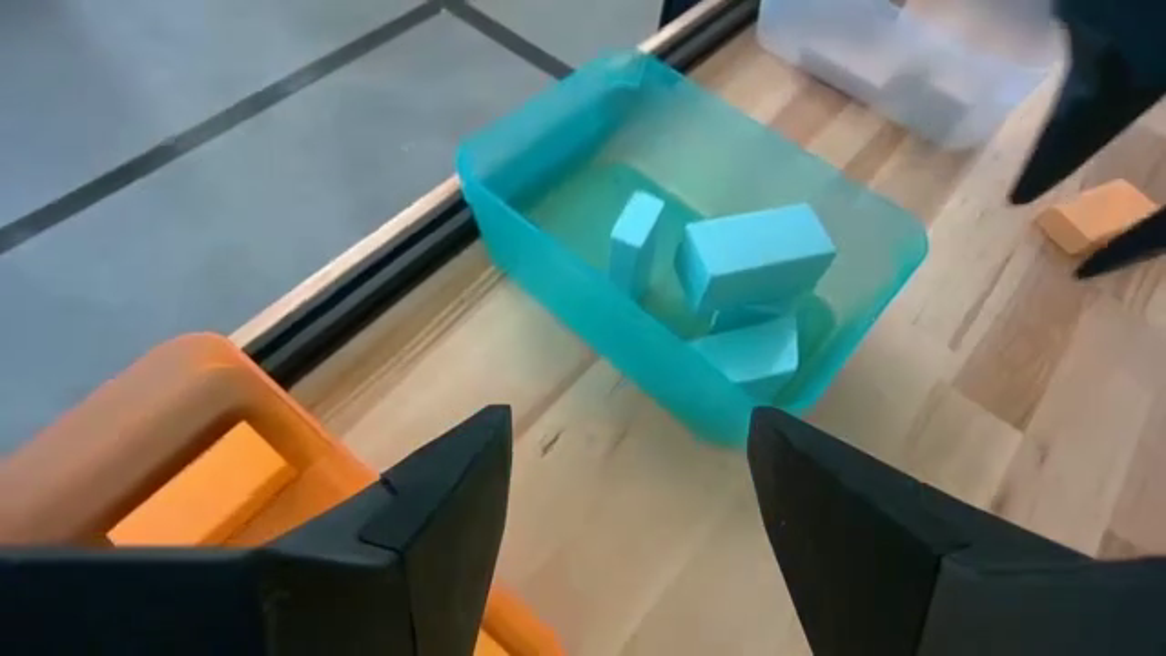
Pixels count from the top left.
> Seen from the camera, does reaching the small teal block at (755,256) from its left put the hand between the orange block at (208,500) and the small teal block at (755,256)?
a) yes b) no
a) yes
> To keep a tool well away from the small teal block at (755,256), on which side of the orange block at (208,500) should it wait, right or left in the image?
a) left b) right
a) left
> If a loop walks image rows from top to bottom, which of the orange block at (208,500) or the small teal block at (755,256) does it hit first?
a) the orange block b) the small teal block
b) the small teal block
> Pushing a blind up over this picture from the bottom, which disappears first: the small teal block at (755,256) or the orange block at (208,500)?
a) the orange block b) the small teal block
a) the orange block
